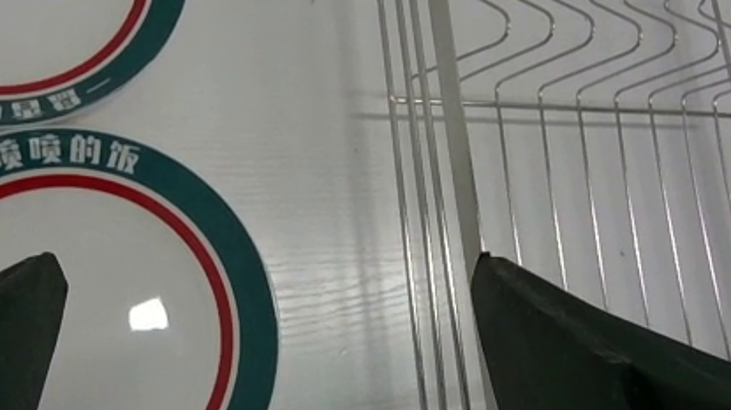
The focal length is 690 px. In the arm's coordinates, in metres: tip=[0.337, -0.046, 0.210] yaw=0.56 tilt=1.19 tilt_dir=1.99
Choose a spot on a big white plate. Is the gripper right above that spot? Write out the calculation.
Big white plate: pixel (157, 393)
Going straight down, the gripper lands at: (146, 343)
Gap right in the picture ≈ 0.007 m
Gap up in the picture ≈ -0.023 m
Picture right, in the arm's axes = (cos(yaw), sin(yaw)) = (cos(0.56), sin(0.56)) = (0.847, 0.531)
Picture up, in the arm's axes = (-sin(yaw), cos(yaw)) = (-0.531, 0.847)
Move = gap right × picture right + gap up × picture up = 0.007 × (0.847, 0.531) + (-0.023) × (-0.531, 0.847) = (0.018, -0.016) m
Goal = tip + move = (0.337, -0.046) + (0.018, -0.016) = (0.355, -0.062) m
Distance to move = √(0.018² + (-0.016)²) = 0.024 m
Lined up (within 0.02 m)? 0.024 ≥ 0.02, so no
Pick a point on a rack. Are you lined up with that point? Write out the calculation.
Rack: pixel (599, 111)
Going straight down, the gripper lands at: (146, 343)
Gap right in the picture ≈ 0.292 m
Gap up in the picture ≈ 0.155 m
Picture right, in the arm's axes = (cos(yaw), sin(yaw)) = (cos(0.56), sin(0.56)) = (0.847, 0.531)
Picture up, in the arm's axes = (-sin(yaw), cos(yaw)) = (-0.531, 0.847)
Move = gap right × picture right + gap up × picture up = 0.292 × (0.847, 0.531) + 0.155 × (-0.531, 0.847) = (0.165, 0.286) m
Goal = tip + move = (0.337, -0.046) + (0.165, 0.286) = (0.502, 0.240) m
Distance to move = √(0.165² + 0.286²) = 0.330 m
Lined up (within 0.02 m)? 0.330 ≥ 0.02, so no
